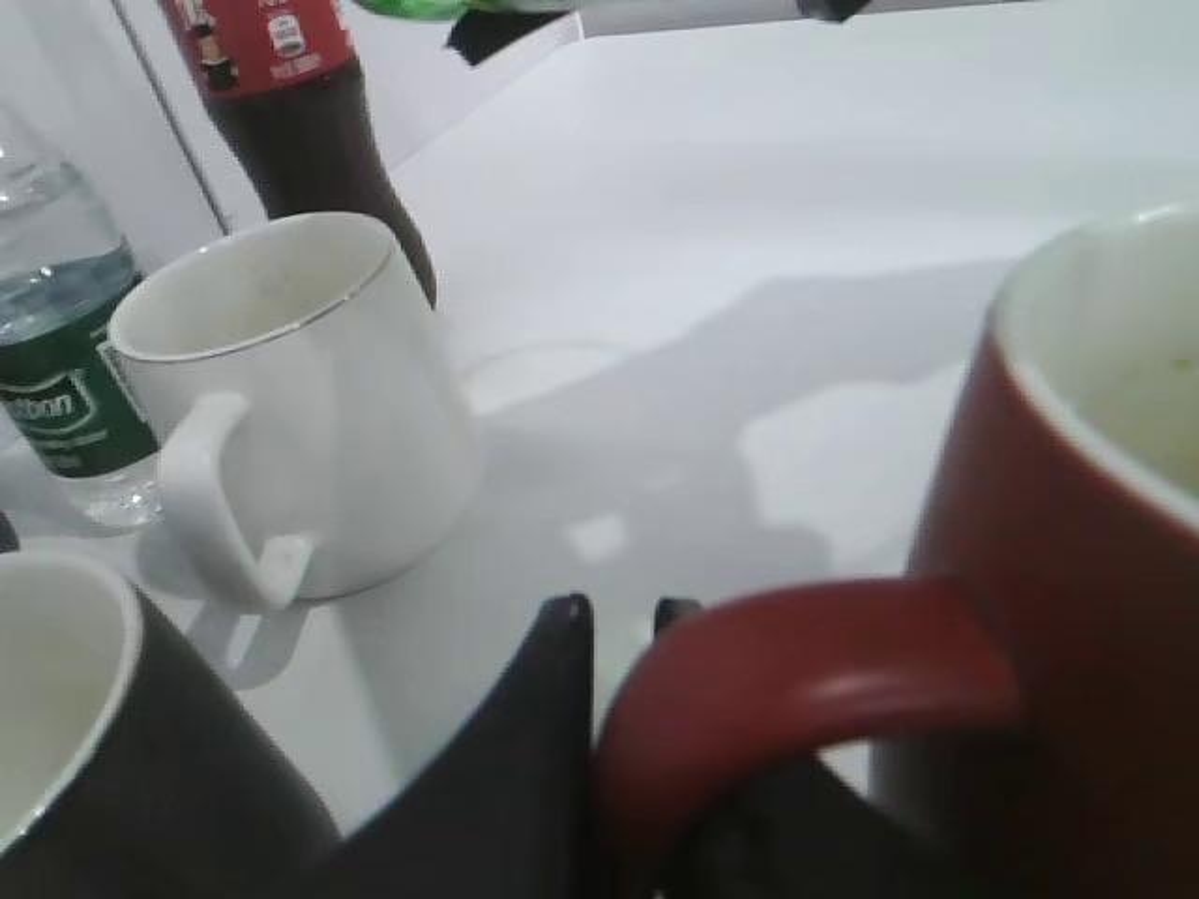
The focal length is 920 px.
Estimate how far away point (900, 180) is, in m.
0.422
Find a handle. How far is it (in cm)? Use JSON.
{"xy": [806, 663], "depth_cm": 6.7}
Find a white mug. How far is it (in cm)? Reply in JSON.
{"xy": [302, 414], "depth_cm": 24.1}
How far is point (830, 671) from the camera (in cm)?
6.6
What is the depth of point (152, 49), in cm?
43.5
